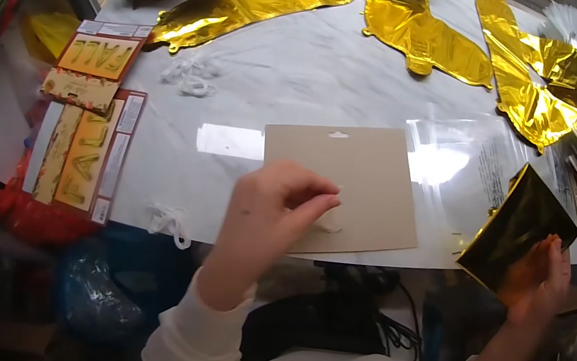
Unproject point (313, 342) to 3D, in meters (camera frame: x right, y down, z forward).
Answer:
(0.031, 0.250, 0.434)

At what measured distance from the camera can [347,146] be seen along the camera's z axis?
406 millimetres

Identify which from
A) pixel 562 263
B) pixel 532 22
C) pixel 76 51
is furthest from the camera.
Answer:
pixel 532 22

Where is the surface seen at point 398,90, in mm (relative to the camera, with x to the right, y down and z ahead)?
(163, -134, 431)

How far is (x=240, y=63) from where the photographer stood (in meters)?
0.442

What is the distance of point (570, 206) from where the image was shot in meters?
0.383

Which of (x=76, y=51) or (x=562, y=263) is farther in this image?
(x=76, y=51)

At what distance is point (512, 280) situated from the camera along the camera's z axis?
28.8 centimetres

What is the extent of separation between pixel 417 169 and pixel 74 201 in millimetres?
486

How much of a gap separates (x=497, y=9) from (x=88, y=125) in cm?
82.6

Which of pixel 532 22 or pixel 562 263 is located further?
pixel 532 22

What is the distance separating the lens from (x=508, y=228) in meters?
0.263

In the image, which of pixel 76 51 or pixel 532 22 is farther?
pixel 532 22

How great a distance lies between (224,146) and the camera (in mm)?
402

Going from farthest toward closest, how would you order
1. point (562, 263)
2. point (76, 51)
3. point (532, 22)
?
1. point (532, 22)
2. point (76, 51)
3. point (562, 263)

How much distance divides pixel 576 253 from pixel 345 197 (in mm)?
434

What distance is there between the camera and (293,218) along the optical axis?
0.896 ft

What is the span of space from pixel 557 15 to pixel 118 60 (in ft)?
2.899

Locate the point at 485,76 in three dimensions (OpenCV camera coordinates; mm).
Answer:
(338, -180, 443)

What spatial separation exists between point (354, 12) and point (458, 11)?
23.5cm

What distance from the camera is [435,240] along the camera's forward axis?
37.3cm

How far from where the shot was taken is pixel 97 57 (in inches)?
17.05

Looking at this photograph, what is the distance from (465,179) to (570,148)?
0.276m
